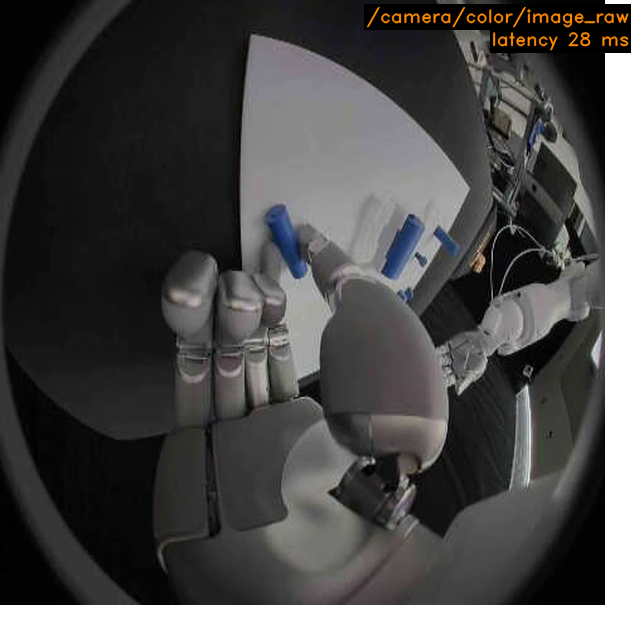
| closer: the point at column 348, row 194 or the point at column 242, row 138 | point at column 242, row 138 |
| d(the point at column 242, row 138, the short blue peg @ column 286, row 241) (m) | 0.06 |
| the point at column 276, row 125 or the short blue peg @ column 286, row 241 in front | point at column 276, row 125 |
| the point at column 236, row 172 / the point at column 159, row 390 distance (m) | 0.23 |
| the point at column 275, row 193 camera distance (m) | 0.10 |
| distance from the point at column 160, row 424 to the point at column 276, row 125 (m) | 0.39 |
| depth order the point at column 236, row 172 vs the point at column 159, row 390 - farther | point at column 159, row 390 |
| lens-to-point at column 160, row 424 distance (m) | 0.22 |
